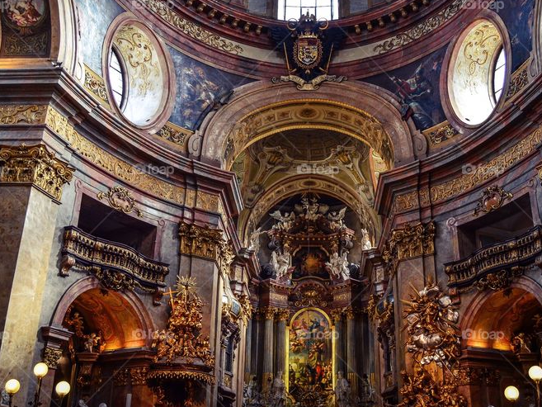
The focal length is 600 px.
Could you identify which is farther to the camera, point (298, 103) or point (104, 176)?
point (298, 103)

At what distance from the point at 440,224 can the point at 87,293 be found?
1002cm

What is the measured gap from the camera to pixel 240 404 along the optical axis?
24806 mm

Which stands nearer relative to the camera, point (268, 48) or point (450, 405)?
point (450, 405)

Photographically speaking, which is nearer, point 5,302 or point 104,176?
point 5,302

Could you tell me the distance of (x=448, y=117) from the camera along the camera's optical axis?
60.2ft

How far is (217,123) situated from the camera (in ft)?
66.8

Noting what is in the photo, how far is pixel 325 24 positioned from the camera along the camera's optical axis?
21734mm

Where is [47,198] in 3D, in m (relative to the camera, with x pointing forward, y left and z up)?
(14.10, 5.12, 0.12)

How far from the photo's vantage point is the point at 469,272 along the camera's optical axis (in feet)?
52.1

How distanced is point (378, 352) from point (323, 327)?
662 cm

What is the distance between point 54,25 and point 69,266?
603 centimetres

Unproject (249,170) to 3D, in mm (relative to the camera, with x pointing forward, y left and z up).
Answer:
(28479, 1002, 1566)

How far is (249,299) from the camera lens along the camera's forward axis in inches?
1127

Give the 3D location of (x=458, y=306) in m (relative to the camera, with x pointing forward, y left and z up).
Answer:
(16.11, -5.07, -2.79)

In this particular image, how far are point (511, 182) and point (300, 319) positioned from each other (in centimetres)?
1795

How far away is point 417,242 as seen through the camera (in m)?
17.8

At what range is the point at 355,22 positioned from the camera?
71.5 feet

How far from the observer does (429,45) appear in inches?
784

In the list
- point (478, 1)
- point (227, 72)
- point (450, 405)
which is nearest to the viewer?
point (450, 405)

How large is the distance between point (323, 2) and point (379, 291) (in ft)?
39.9

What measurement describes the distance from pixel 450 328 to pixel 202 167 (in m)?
8.76

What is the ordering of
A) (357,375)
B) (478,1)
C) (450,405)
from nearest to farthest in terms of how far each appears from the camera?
(450,405) → (478,1) → (357,375)
